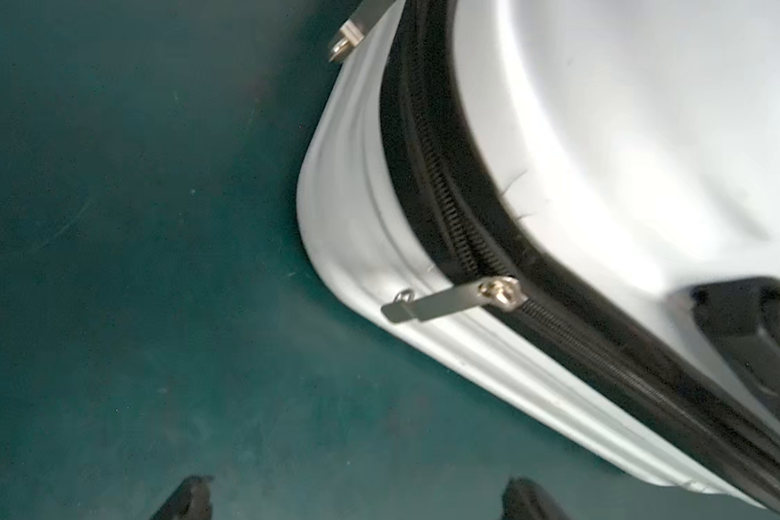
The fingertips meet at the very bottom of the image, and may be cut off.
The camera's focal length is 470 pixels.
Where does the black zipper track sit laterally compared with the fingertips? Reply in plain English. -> I'd say 0.034m right.
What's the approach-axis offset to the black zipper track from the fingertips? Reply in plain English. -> The black zipper track: 0.078m.
